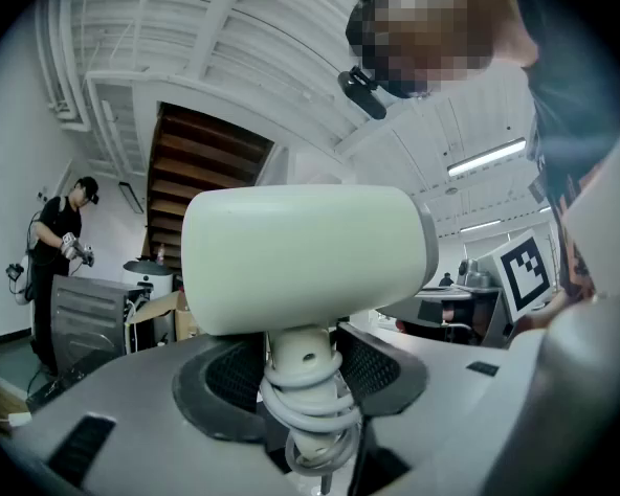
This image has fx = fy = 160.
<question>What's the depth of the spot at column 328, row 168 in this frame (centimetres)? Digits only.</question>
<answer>185.1</answer>
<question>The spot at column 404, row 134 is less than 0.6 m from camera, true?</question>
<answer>no</answer>
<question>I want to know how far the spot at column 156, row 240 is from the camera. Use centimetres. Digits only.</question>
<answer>172.0</answer>
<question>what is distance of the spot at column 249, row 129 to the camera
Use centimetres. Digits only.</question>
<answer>124.7</answer>
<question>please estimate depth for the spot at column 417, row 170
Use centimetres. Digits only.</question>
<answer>206.6</answer>
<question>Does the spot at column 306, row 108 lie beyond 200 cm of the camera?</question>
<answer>no</answer>
